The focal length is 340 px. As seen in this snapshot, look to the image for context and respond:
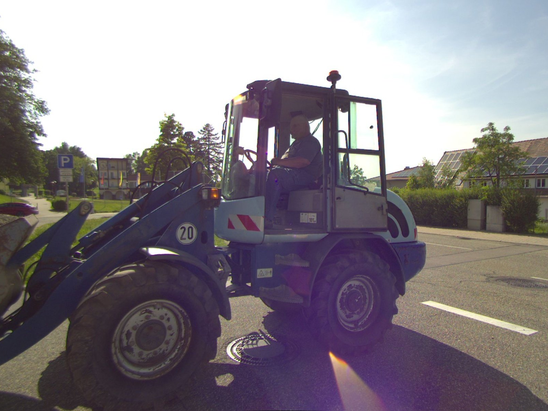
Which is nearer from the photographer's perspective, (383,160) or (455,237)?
(383,160)

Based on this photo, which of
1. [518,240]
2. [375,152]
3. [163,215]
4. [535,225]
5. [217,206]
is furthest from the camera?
[535,225]

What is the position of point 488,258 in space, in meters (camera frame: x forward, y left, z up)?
(8.85, -5.78, -1.37)

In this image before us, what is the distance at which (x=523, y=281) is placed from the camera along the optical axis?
655 centimetres

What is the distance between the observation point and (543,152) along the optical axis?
36559 mm

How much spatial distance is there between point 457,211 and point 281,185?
17443 mm

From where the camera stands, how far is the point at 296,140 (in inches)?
183

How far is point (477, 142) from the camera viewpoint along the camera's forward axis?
17.4 meters

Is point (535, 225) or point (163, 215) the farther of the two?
point (535, 225)

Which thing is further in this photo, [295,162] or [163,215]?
[295,162]

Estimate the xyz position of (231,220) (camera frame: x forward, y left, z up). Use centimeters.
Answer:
(362, 45, -16)

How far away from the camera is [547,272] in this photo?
709 cm

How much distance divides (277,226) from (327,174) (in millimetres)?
1057

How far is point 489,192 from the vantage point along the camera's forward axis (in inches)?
654

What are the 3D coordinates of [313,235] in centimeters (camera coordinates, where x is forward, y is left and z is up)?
(341, -40, -30)

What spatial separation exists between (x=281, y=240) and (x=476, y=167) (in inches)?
746

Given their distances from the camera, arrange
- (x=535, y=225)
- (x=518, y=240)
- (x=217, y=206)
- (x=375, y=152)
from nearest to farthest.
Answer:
(x=217, y=206)
(x=375, y=152)
(x=518, y=240)
(x=535, y=225)

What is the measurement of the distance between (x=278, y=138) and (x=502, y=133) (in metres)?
18.8

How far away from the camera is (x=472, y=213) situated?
1711 cm

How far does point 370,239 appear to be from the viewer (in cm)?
387

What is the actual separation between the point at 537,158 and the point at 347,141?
43133mm

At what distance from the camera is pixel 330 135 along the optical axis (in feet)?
11.8

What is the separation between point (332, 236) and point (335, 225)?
0.11 meters
